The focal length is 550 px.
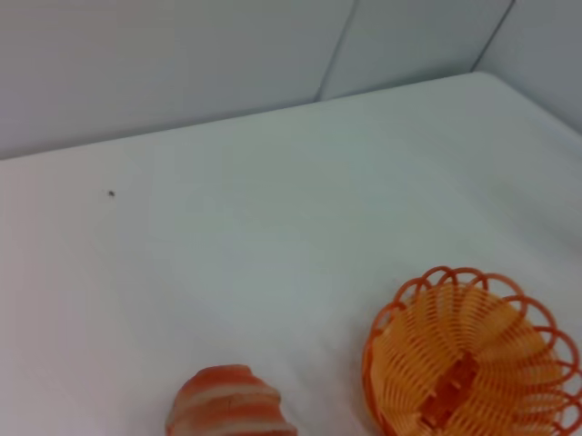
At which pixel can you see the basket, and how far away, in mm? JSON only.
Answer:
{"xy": [509, 345], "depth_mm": 393}

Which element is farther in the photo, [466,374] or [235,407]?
[466,374]

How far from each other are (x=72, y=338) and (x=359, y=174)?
12.06 inches

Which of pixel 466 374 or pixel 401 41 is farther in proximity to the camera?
pixel 401 41

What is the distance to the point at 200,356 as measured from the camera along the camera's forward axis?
33.1 cm

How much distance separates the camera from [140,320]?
33.6cm

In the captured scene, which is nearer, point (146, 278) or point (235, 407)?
point (235, 407)

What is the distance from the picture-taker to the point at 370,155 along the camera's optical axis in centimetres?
55.8

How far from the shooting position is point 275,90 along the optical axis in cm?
55.4

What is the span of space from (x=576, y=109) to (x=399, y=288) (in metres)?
0.526

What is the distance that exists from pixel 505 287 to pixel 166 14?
1.133 ft

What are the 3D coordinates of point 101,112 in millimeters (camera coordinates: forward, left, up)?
(430, 141, 84)

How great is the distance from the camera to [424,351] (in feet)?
1.273

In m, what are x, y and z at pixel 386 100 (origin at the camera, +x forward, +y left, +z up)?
(0.664, -0.122, 0.144)

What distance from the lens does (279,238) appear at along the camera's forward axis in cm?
42.6

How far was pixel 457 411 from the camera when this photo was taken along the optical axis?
0.361 metres

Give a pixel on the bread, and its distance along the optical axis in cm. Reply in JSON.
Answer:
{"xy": [228, 409], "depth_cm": 26.9}

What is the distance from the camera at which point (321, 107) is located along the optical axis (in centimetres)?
59.8

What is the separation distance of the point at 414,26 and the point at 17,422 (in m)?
0.577
